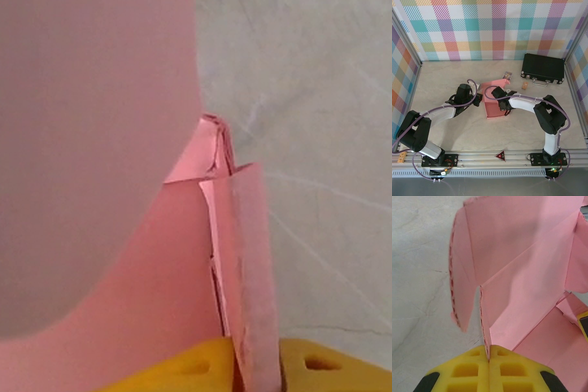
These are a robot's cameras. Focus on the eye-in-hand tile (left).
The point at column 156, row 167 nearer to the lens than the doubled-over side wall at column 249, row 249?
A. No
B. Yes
A
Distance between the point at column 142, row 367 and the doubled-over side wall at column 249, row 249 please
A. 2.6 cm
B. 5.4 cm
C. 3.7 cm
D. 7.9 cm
B
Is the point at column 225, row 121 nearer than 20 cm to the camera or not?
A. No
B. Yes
B
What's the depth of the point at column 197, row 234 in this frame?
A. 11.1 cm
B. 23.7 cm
A
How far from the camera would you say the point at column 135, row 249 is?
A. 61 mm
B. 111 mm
B
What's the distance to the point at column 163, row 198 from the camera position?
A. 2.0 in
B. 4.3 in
B
